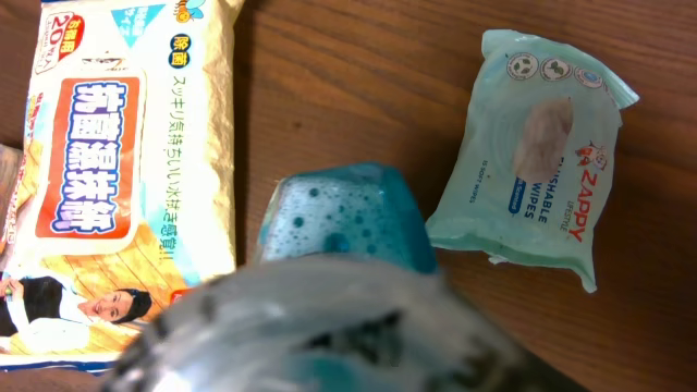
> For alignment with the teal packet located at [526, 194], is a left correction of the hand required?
no
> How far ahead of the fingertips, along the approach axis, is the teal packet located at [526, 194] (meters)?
approximately 0.076 m
